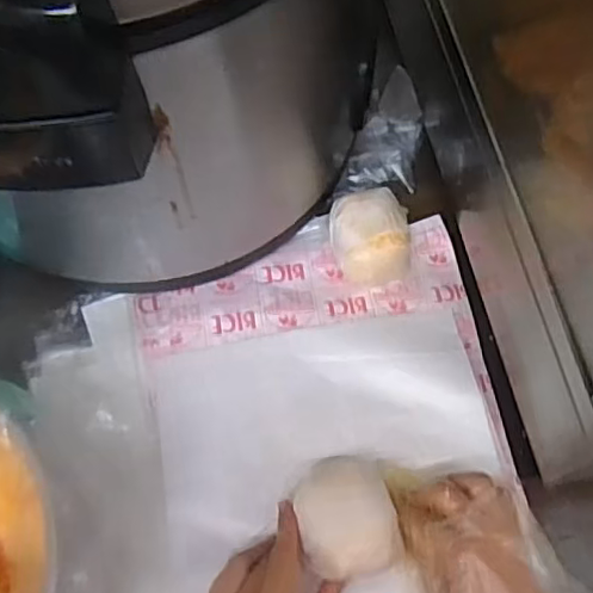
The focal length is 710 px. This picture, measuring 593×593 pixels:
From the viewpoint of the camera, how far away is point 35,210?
0.562 meters

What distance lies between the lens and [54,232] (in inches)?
22.66

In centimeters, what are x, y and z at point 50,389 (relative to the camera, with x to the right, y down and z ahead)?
(-19.2, 7.5, 58.9)

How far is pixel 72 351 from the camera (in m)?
0.604

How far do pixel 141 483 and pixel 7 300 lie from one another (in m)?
0.209

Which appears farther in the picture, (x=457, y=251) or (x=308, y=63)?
(x=457, y=251)

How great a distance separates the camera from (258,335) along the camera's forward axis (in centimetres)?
58.9

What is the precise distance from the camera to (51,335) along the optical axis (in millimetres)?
608

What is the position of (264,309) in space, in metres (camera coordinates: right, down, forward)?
(-0.024, 0.012, 0.602)

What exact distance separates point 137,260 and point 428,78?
0.298 m

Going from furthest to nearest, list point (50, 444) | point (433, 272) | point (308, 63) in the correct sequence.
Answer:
1. point (433, 272)
2. point (50, 444)
3. point (308, 63)

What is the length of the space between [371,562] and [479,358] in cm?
19.4

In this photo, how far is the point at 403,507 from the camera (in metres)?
0.488

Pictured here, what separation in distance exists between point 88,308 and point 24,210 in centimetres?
10.1

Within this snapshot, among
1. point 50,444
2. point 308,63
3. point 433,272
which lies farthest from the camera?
point 433,272

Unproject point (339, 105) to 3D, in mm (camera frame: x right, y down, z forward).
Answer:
(37, -154, 576)

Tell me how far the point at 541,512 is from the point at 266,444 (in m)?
0.216

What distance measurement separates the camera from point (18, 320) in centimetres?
63.4

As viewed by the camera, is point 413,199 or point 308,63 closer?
point 308,63

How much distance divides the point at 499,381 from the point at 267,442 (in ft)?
0.620

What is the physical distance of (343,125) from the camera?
0.601 metres

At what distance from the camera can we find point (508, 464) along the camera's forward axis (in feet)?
1.741

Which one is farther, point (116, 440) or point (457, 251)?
point (457, 251)
